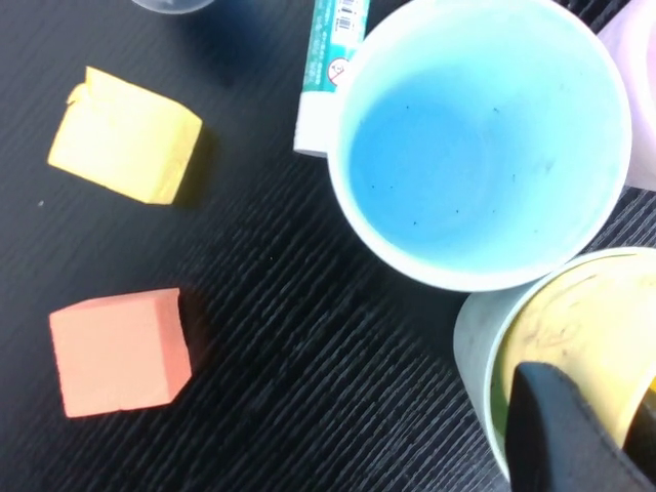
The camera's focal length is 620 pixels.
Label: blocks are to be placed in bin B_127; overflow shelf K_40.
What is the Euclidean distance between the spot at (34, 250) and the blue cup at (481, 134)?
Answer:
18.8 centimetres
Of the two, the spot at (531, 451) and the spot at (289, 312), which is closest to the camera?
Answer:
The spot at (531, 451)
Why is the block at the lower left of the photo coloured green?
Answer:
The block at the lower left is not green; it is a salmon-pink colour.
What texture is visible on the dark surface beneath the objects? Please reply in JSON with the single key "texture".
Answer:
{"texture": "fine linear grain"}
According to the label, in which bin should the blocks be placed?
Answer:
Bin B_127
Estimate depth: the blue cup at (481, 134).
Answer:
23.7 centimetres
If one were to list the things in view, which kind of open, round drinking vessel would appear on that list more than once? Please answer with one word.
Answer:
Cups
